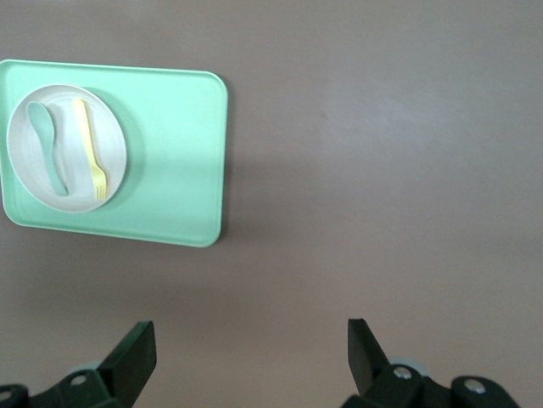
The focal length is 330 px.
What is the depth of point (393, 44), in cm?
44.5
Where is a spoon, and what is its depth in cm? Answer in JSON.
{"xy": [40, 118], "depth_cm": 50.2}
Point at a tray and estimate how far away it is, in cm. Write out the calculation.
Pixel: (168, 110)
Edges: (105, 234), (115, 66)
Size in pixels = √((115 - 105)² + (234 - 66)²) = 168 px
True size ≈ 26.7 cm
Distance from the camera = focal length × true size / size in pixels = 330 × 26.7 / 168 = 52.4 cm
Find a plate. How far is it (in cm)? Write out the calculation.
Pixel: (25, 153)
Edges: (37, 88), (96, 207)
Size in pixels = √((96 - 37)² + (207 - 88)²) = 133 px
True size ≈ 19.6 cm
Distance from the camera = focal length × true size / size in pixels = 330 × 19.6 / 133 = 48.6 cm
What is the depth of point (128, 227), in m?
0.54
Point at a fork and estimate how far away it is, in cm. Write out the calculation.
Pixel: (80, 110)
Edges: (78, 98), (103, 199)
Size in pixels = √((103 - 78)² + (199 - 98)²) = 104 px
True size ≈ 16.0 cm
Distance from the camera = focal length × true size / size in pixels = 330 × 16.0 / 104 = 50.8 cm
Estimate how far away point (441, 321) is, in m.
0.51
